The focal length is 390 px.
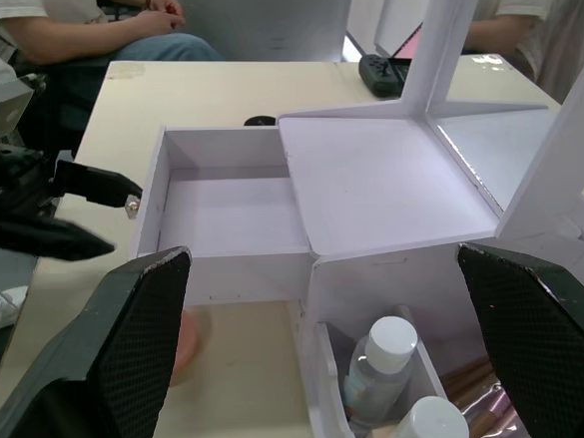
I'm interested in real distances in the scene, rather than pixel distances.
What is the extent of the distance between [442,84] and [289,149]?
0.14 meters

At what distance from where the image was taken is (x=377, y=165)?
28.8 cm

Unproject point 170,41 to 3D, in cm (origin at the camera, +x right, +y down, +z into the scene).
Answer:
(-29.6, -43.4, 95.9)

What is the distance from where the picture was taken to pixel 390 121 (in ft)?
1.10

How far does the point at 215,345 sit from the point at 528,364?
0.26 metres

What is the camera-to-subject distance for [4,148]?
0.27 meters

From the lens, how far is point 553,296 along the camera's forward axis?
2.73 inches

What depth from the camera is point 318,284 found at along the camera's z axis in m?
0.23

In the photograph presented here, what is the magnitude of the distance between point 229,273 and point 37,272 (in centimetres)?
22.0

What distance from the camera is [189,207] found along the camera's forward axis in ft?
1.01

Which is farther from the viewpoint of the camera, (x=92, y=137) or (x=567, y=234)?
(x=92, y=137)

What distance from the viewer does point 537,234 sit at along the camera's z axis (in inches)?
9.02

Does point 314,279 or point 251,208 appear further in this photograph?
point 251,208

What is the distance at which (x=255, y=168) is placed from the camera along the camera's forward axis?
1.127 feet

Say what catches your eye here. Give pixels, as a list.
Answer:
- table (230, 91)

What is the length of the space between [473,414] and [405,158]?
17.9 cm

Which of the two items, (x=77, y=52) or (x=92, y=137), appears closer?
(x=92, y=137)

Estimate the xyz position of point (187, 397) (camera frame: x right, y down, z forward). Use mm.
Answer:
(-73, 125, 275)
